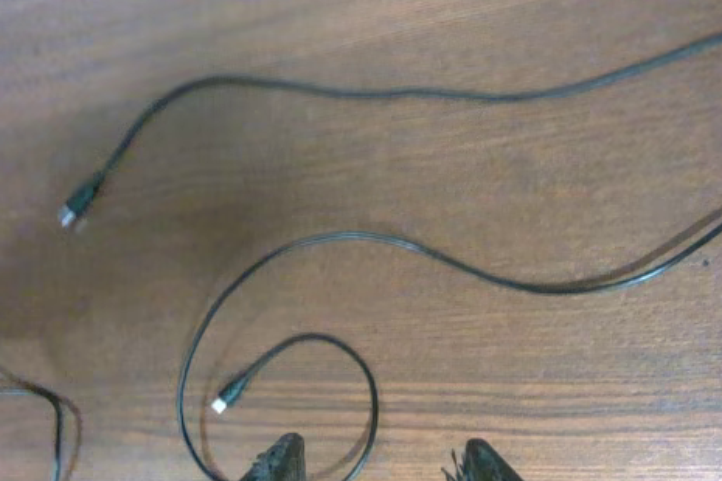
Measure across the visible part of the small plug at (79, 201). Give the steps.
Physical span: about 4.9 cm
Endpoints: (60, 221), (104, 177)
Span in pixels = sqrt((104 - 60)^2 + (221 - 177)^2) = 62 px
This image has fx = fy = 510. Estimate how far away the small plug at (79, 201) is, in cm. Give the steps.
Depth = focal length * physical span / span in pixels = 510 * 4.9 / 62 = 40.3 cm
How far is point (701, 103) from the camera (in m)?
0.290
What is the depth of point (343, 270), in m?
0.330
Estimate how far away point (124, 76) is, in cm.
41.6
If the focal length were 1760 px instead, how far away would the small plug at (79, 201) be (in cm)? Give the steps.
Depth = focal length * physical span / span in pixels = 1760 * 4.9 / 62 = 139.1 cm
